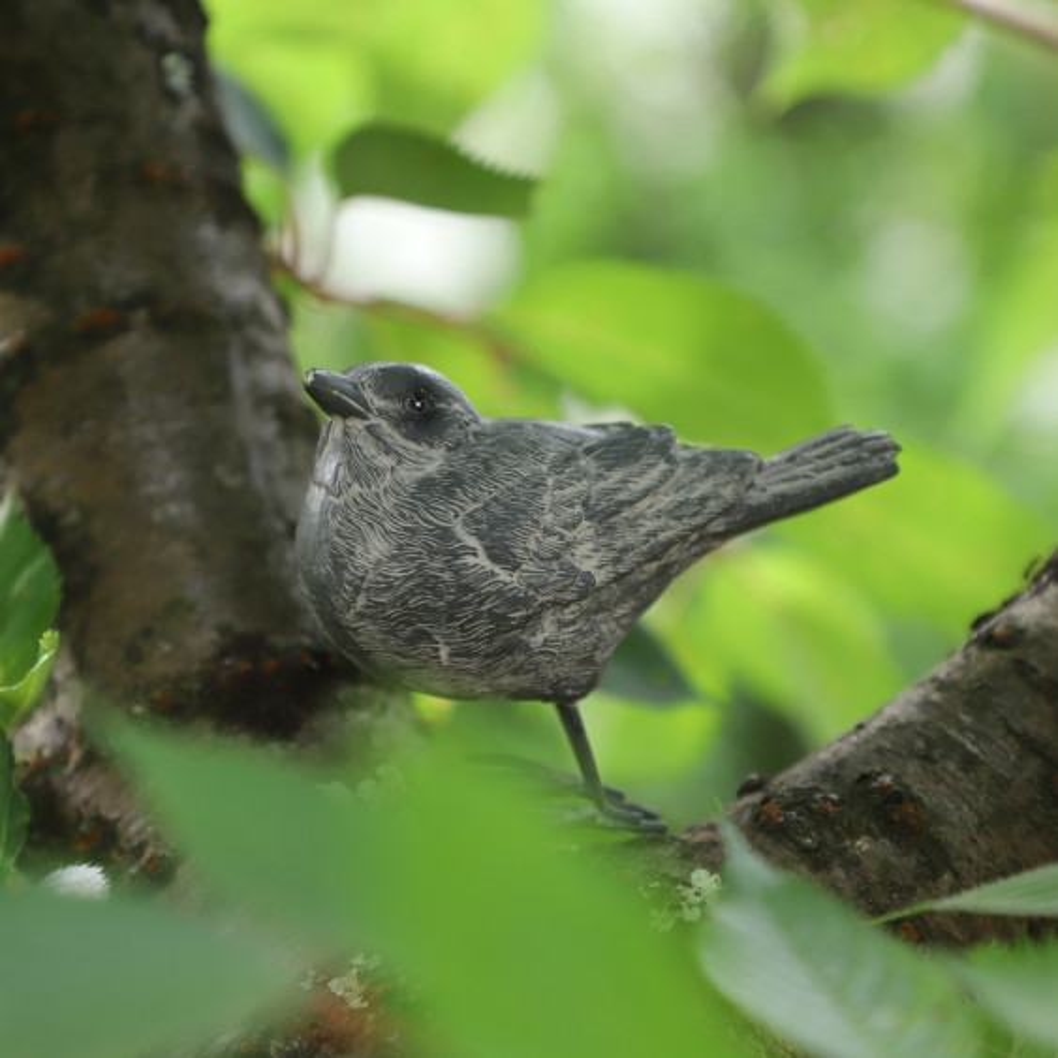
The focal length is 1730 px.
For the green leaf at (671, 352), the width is 1.6 inches.
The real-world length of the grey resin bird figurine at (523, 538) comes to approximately 4.7 inches.
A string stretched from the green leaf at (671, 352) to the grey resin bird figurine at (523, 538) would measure 5.6 inches.
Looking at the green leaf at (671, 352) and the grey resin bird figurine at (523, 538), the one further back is the green leaf.
